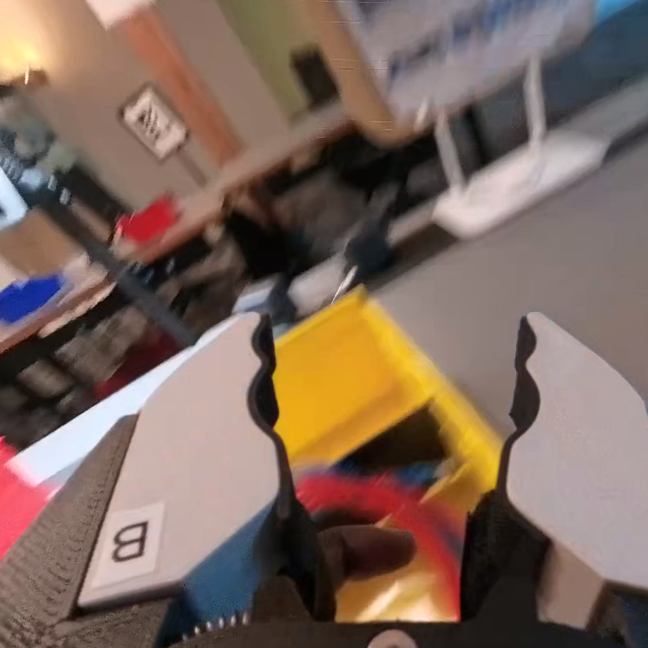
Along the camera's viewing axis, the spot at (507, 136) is 115.5 in out.
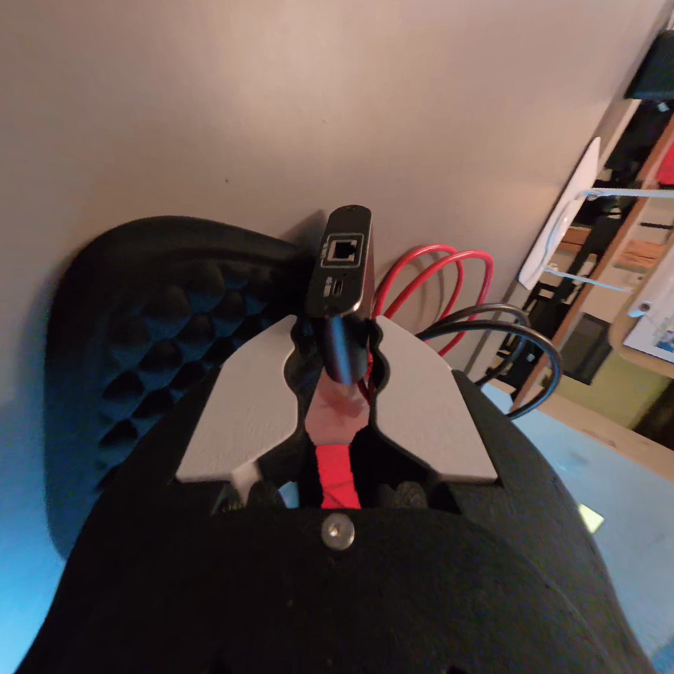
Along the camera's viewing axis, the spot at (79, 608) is 1.7 in out.
